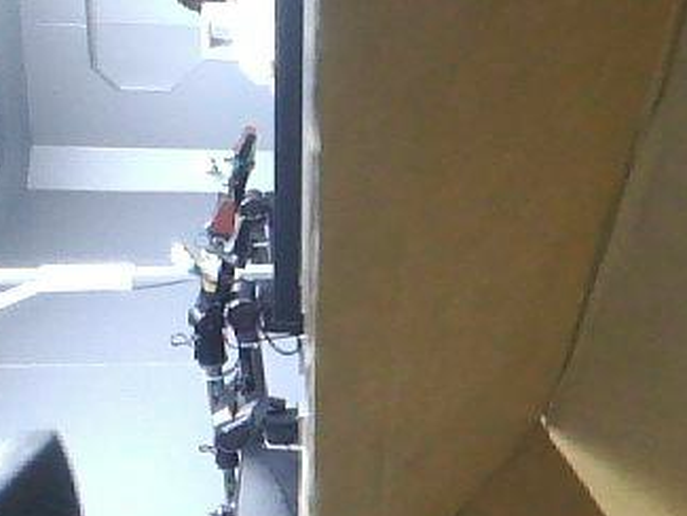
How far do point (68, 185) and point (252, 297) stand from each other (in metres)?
3.933

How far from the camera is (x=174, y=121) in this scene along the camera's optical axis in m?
5.594

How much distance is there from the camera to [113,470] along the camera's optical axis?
370.0cm

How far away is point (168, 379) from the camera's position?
4011 millimetres

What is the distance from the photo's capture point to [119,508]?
3.585 metres

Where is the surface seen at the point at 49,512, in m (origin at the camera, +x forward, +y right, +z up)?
(0.116, -0.031, -0.027)

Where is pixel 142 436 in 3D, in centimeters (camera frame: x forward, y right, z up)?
(380.6, -69.6, -62.5)

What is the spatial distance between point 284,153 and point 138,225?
11.809 feet

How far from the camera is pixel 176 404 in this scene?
12.823ft

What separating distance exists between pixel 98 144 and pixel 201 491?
2.589 metres

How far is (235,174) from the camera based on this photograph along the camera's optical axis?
2.414 m

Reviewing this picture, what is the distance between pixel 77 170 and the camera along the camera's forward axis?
18.515 feet

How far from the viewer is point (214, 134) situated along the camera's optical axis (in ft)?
18.487

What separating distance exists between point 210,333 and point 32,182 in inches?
153.91

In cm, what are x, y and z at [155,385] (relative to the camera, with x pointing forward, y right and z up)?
(398.7, -68.7, -47.0)

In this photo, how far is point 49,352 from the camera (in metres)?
4.158
